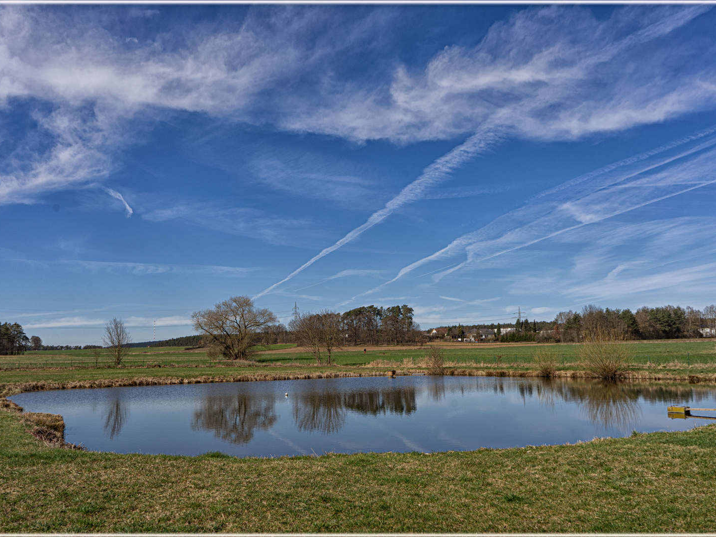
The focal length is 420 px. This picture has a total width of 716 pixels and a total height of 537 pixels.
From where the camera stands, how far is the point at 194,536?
627 cm

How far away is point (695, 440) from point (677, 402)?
15.2 metres

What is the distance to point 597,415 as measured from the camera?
20.5 m

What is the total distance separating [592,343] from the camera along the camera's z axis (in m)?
33.1

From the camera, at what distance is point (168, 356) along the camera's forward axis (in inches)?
3051

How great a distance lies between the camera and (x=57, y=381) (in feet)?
113

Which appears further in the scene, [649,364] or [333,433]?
[649,364]

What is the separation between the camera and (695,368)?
3445 centimetres

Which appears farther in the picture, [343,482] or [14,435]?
[14,435]

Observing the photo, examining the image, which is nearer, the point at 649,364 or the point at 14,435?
the point at 14,435

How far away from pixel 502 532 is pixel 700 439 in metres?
9.10

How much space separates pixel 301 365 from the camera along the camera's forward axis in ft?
171

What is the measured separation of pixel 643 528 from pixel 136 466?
10515mm

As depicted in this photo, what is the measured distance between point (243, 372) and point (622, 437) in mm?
35159

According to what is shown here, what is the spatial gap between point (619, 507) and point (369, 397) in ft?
74.2

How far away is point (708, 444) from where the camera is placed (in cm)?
1134

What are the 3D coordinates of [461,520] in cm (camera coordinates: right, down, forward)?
(172, 424, 712)

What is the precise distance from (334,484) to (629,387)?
2866 cm

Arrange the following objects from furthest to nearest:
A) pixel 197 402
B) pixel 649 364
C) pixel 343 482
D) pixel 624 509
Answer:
pixel 649 364 > pixel 197 402 > pixel 343 482 > pixel 624 509

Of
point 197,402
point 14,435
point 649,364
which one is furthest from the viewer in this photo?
point 649,364

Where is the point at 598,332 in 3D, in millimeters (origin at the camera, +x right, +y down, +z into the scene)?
(18228, 4961, 32390)

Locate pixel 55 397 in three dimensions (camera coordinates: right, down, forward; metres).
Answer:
(-20.66, 8.84, 28.58)

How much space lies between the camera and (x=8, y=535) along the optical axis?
6.22 meters
